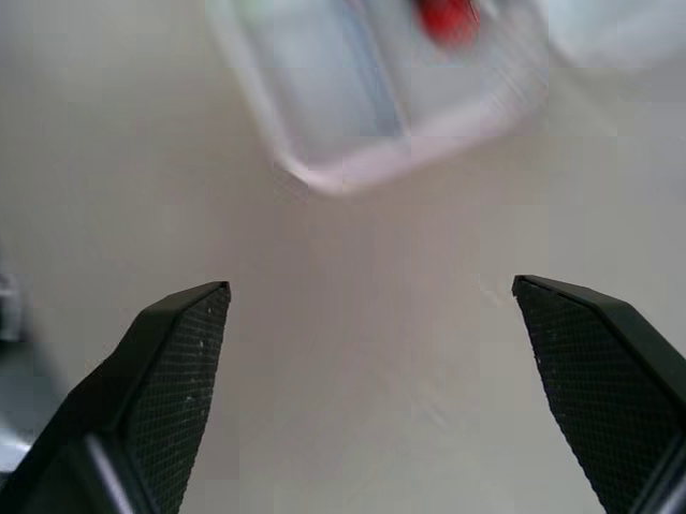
So how far away from us is pixel [550, 323] in this picture, in millimeters? Answer in a sentence.
Its depth is about 88 mm.
How far does pixel [556, 356] sit from pixel [612, 378], in millimeters? Tell me briefly.
Roughly 17 mm in a straight line.
depth of pixel [531, 314] relative to pixel [178, 375], how much more
(in millimeters) Tell me briefly.
About 24 mm.
In the actual world, pixel [531, 314] is how far from pixel [207, 338], in millimeters? Tell me briefly.
Close to 72 mm.
Tell me how far into the scene pixel [612, 378] sits, measured from the camera. (in millimeters) Answer in a sentence.
It's roughly 69 mm from the lens.
